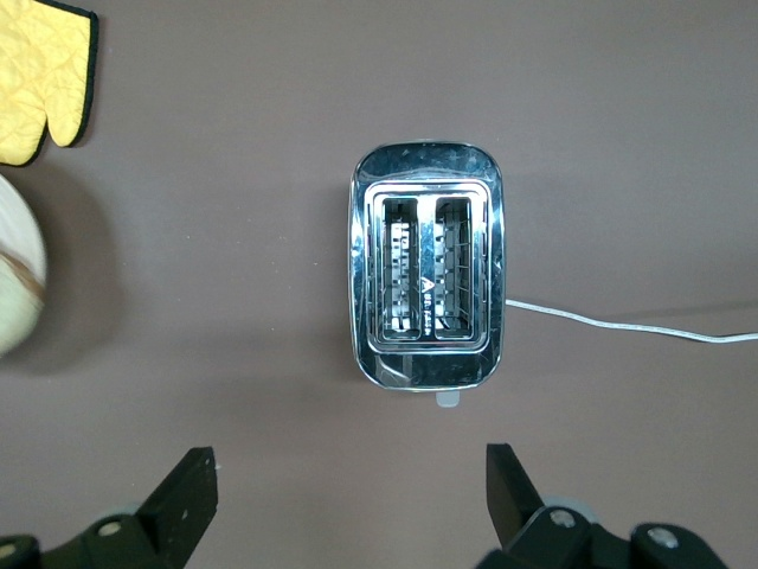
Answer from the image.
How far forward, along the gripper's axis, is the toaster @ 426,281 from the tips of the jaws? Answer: 29.8 centimeters
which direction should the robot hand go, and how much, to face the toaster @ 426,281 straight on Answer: right: 5.8 centimeters and up: 3.0 centimeters
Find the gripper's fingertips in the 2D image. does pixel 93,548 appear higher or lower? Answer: lower
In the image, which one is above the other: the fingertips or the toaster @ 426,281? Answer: the toaster @ 426,281
